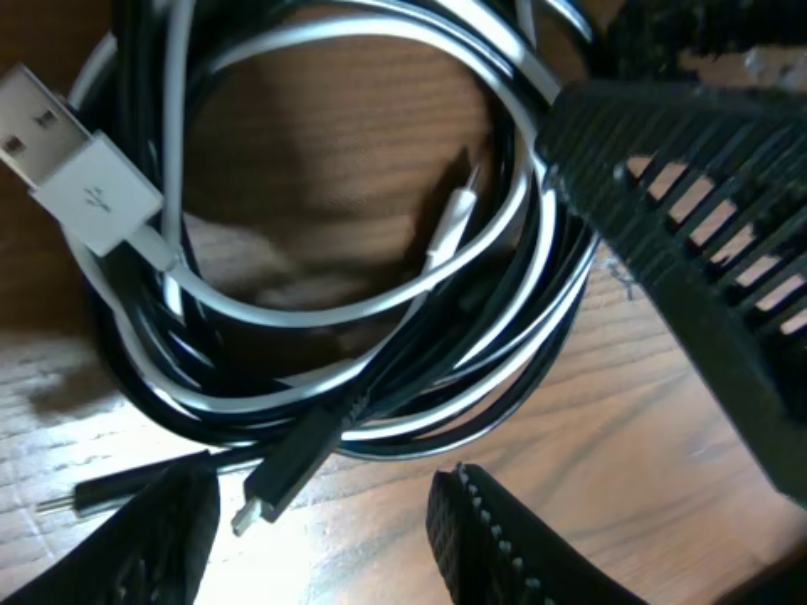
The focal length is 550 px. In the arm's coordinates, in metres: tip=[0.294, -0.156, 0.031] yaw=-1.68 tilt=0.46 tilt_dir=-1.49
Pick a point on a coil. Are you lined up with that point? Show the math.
Coil: pixel (340, 252)
Spot straight below the gripper: (290, 451)
Error right in the image ≈ 0.024 m
Error up in the image ≈ 0.031 m
Image right, in the arm's axes = (cos(yaw), sin(yaw)) = (cos(-1.68), sin(-1.68)) = (-0.109, -0.994)
Image up, in the arm's axes = (-sin(yaw), cos(yaw)) = (0.994, -0.109)
Move = error right · image right + error up · image up = 0.024 · (-0.109, -0.994) + 0.031 · (0.994, -0.109) = (0.028, -0.027) m
Target = tip + move = (0.294, -0.156) + (0.028, -0.027) = (0.322, -0.183) m
Distance to move = √(0.028² + (-0.027)²) = 0.039 m
Lined up (within 0.02 m)? 0.039 ≥ 0.02, so no
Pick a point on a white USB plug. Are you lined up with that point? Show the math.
White USB plug: pixel (63, 160)
Spot straight below the gripper: (290, 451)
Error right in the image ≈ -0.031 m
Error up in the image ≈ 0.056 m
Image right, in the arm's axes = (cos(yaw), sin(yaw)) = (cos(-1.68), sin(-1.68)) = (-0.109, -0.994)
Image up, in the arm's axes = (-sin(yaw), cos(yaw)) = (0.994, -0.109)
Move = error right · image right + error up · image up = -0.031 · (-0.109, -0.994) + 0.056 · (0.994, -0.109) = (0.059, 0.025) m
Target = tip + move = (0.294, -0.156) + (0.059, 0.025) = (0.353, -0.131) m
Distance to move = √(0.059² + 0.025²) = 0.064 m
Lined up (within 0.02 m)? 0.064 ≥ 0.02, so no
